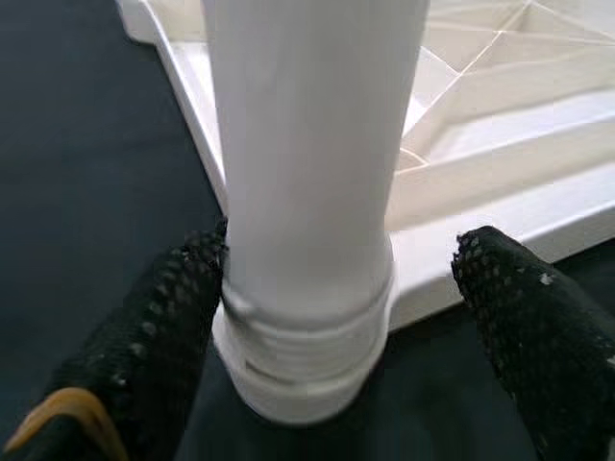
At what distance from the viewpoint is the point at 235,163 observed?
0.223 feet

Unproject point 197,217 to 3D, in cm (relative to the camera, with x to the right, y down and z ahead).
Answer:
(-4.4, -0.3, 15.7)

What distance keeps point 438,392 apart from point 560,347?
6.0 cm

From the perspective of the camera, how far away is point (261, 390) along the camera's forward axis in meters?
0.099

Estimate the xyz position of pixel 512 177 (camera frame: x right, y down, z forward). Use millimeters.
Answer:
(98, -23, 180)

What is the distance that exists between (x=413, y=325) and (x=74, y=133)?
0.582 ft

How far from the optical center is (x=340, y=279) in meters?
0.079

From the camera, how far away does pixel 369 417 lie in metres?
0.115

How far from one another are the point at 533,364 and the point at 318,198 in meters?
0.049

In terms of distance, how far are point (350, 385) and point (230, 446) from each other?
37 mm

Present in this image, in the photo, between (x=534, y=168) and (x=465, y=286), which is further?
(x=534, y=168)

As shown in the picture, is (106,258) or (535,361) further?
(106,258)

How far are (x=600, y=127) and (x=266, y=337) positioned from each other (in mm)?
194

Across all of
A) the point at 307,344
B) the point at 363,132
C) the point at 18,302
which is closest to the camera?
the point at 363,132

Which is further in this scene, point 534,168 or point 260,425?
point 534,168

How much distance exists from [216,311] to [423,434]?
0.071m

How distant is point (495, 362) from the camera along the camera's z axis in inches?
3.14

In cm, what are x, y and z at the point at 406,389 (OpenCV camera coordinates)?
(3.1, 5.0, 11.6)

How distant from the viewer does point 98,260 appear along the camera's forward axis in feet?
0.464

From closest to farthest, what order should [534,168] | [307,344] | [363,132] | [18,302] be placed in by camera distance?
[363,132] < [307,344] < [18,302] < [534,168]

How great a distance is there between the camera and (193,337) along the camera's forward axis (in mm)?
76

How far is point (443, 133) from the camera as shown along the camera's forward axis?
0.211m

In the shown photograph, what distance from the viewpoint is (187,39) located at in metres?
0.236
